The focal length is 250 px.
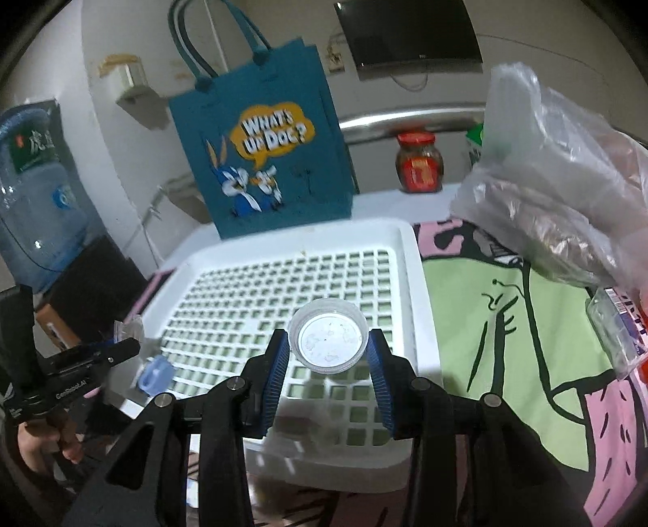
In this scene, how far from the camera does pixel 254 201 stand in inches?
16.14

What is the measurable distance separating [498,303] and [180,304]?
0.37 meters

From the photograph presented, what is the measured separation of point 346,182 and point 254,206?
0.542 feet

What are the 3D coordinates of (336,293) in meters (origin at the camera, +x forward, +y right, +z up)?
(0.235, 0.010, -0.020)

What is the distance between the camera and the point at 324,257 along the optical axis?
28.7cm

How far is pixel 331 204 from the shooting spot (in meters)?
0.39

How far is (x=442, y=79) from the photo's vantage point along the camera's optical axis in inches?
39.25

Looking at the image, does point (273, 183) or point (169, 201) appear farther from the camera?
point (169, 201)

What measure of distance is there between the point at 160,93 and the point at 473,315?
80.2 cm

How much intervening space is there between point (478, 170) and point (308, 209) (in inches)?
10.54

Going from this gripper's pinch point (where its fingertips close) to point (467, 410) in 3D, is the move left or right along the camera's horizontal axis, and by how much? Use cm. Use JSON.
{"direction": "right", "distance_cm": 4.7}

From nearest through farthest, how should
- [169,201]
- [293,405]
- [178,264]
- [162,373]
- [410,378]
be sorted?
[410,378] < [293,405] < [162,373] < [178,264] < [169,201]

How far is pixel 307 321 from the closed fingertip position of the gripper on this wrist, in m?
0.02

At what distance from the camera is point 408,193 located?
406 mm

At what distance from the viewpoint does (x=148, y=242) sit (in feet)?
1.49

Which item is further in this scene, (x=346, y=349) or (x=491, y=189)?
(x=491, y=189)

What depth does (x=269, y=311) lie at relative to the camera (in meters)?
0.24

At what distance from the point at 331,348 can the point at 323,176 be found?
0.30 meters

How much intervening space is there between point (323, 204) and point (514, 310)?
12.20 inches

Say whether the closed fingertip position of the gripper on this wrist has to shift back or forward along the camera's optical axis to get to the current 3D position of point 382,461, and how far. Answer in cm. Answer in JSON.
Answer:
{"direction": "back", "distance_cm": 3.3}

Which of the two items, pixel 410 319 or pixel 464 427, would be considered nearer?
pixel 464 427

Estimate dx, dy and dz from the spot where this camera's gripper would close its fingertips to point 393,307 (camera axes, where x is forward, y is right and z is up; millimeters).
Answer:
(74, 56, 6)

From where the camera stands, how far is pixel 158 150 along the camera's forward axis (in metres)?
0.46

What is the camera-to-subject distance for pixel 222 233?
0.45m

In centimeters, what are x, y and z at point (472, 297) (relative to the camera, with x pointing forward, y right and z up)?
(19.7, 13.3, -2.3)

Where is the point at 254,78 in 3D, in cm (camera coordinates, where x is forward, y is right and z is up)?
(28.4, -10.8, 29.6)

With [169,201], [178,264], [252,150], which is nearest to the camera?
[252,150]
